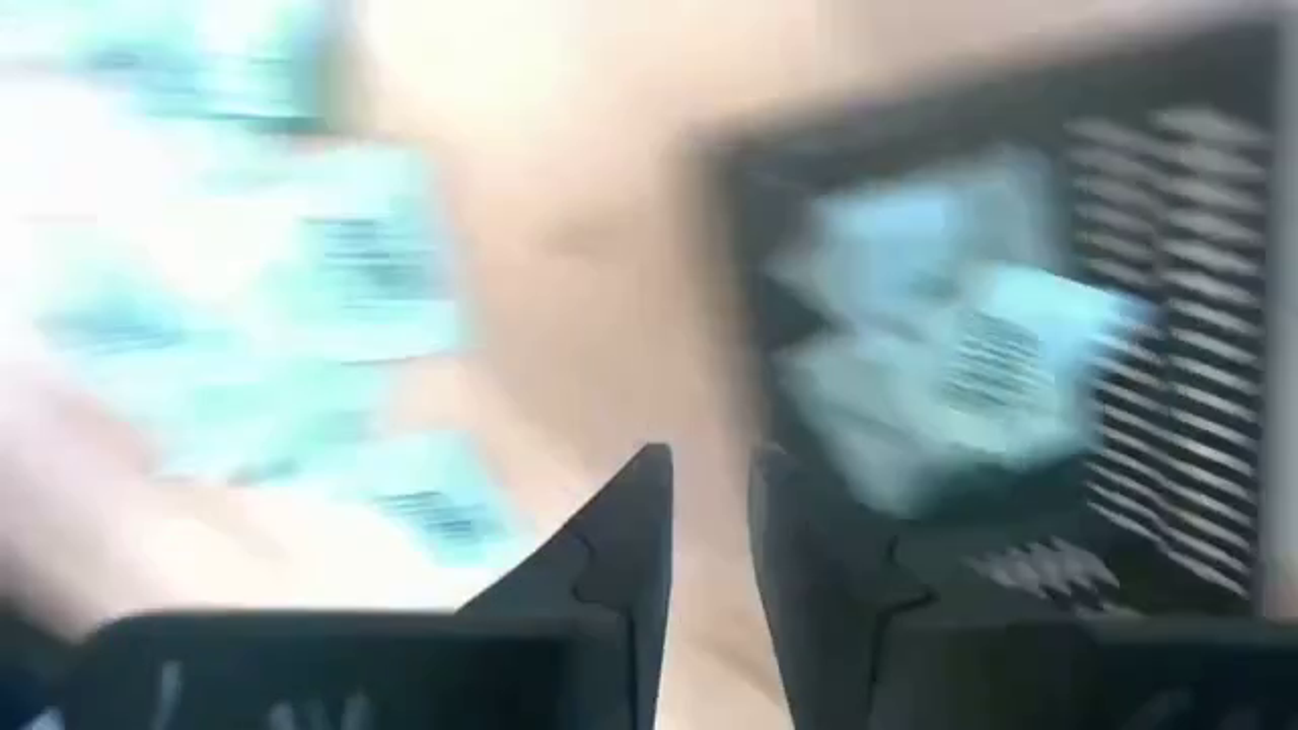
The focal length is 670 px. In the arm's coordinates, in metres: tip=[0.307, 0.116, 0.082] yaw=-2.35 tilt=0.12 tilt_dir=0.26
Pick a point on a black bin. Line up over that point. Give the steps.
Black bin: pixel (1015, 366)
Where the gripper would land: (714, 332)
Gap right in the picture ≈ 0.090 m
Gap up in the picture ≈ -0.008 m
Picture right, in the arm's axes = (cos(yaw), sin(yaw)) = (cos(-2.35), sin(-2.35)) = (-0.703, -0.711)
Picture up, in the arm's axes = (-sin(yaw), cos(yaw)) = (0.711, -0.703)
Move = gap right × picture right + gap up × picture up = 0.090 × (-0.703, -0.711) + (-0.008) × (0.711, -0.703) = (-0.069, -0.058) m
New position = tip + move = (0.307, 0.116) + (-0.069, -0.058) = (0.238, 0.058) m
Length of the move = √((-0.069)² + (-0.058)²) = 0.090 m
Lined up before the move (within 0.02 m)? 0.090 ≥ 0.02, so no
